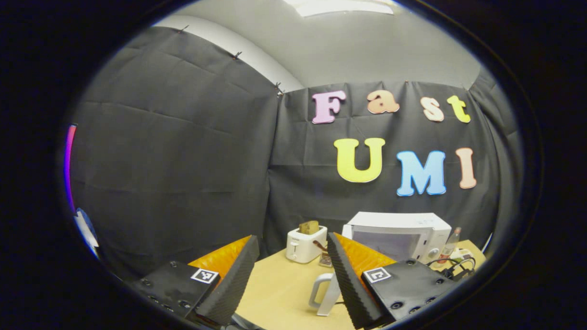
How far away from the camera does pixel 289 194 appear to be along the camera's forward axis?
1.091 metres

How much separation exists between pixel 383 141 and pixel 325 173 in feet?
1.639

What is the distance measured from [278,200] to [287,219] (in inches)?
7.04

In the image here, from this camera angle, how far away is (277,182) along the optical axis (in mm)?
1142

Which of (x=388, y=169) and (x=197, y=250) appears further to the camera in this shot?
(x=388, y=169)

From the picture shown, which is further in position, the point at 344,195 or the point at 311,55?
the point at 311,55

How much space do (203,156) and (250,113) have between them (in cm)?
54.1

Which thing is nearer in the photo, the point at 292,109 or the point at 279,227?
the point at 279,227

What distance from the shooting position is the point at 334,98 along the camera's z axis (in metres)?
1.210

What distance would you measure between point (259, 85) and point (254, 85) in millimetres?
66

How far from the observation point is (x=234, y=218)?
2.787 ft

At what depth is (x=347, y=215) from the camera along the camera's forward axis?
0.910 meters

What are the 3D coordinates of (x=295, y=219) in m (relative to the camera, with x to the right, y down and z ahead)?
(0.016, 0.439, 1.017)

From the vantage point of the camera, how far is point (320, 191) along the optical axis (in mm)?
1018

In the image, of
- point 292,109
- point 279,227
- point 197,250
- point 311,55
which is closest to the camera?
point 197,250

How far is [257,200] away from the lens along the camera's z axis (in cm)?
102.8

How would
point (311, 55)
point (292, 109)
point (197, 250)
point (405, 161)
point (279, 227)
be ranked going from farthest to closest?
point (311, 55), point (292, 109), point (279, 227), point (405, 161), point (197, 250)

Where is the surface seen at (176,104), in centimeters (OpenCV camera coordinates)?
(-65.5, -39.0, 60.8)

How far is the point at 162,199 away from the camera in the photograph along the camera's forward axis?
520 millimetres

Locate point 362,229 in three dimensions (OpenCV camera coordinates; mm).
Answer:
(264, 278, 491)

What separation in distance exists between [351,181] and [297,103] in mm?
929

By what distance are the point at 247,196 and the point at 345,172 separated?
681 millimetres

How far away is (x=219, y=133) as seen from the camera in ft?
2.800
